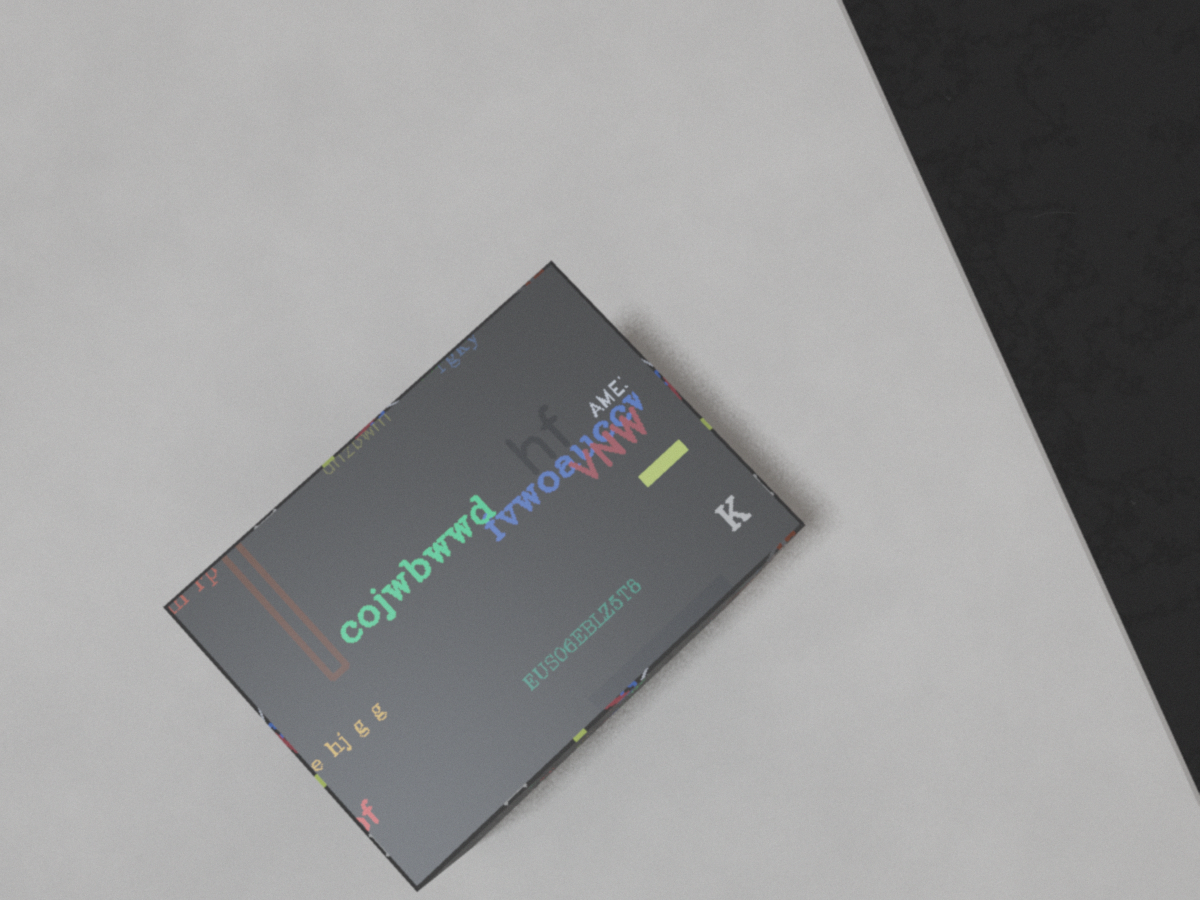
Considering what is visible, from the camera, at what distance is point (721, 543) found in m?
0.303

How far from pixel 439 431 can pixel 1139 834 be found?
242 millimetres

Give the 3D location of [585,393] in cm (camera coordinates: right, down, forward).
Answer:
(-0.3, -1.0, 30.8)

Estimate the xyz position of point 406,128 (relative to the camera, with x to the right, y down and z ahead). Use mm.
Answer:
(-54, -89, 479)

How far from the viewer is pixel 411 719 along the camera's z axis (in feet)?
0.975

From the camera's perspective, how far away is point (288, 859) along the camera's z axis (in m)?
0.443

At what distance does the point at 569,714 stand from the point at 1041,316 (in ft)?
3.189

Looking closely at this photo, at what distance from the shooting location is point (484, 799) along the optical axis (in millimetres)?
295

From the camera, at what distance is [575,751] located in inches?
17.68

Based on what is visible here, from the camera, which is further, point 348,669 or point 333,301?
point 333,301

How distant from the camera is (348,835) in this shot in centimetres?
44.4

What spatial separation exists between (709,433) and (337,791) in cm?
9.0

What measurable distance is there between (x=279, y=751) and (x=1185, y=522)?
0.880 m

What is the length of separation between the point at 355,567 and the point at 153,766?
0.174 metres

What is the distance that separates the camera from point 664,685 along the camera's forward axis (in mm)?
452

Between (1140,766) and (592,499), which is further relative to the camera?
(1140,766)

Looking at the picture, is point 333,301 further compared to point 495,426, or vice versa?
point 333,301

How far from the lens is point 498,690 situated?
298mm

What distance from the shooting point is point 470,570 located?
0.302m

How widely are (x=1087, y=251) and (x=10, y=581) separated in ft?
3.041

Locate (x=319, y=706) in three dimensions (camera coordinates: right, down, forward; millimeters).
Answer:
(-48, 44, 297)
